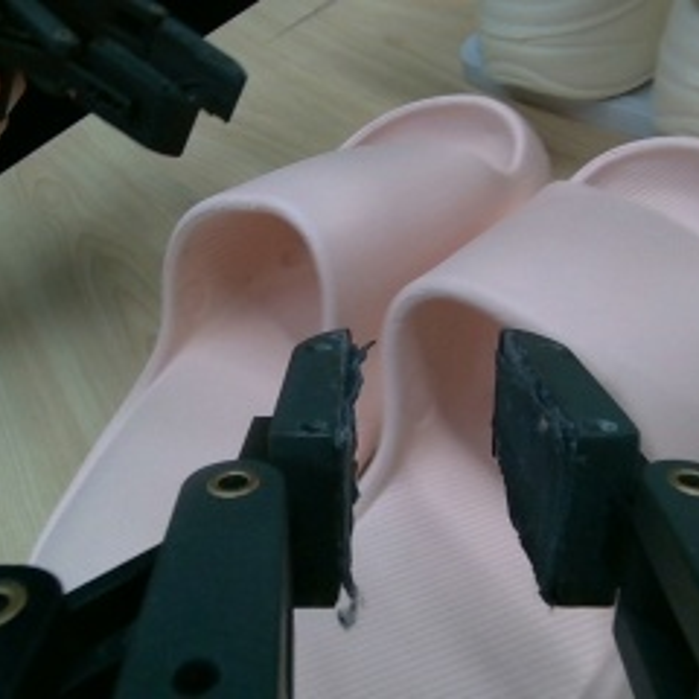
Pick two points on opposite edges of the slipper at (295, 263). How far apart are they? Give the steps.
Physical span: about 20.2 cm
Edges: (88, 455), (475, 97)
Span in the image = sqrt((475 - 88)^2 + (455 - 97)^2) = 527 px
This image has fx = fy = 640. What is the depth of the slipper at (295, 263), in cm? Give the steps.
Depth = focal length * physical span / span in the image = 640 * 20.2 / 527 = 24.5 cm
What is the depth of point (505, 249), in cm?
15.7
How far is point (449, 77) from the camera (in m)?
0.35
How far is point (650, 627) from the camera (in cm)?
7.0
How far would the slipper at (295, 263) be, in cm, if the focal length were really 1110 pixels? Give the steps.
Depth = focal length * physical span / span in the image = 1110 * 20.2 / 527 = 42.5 cm
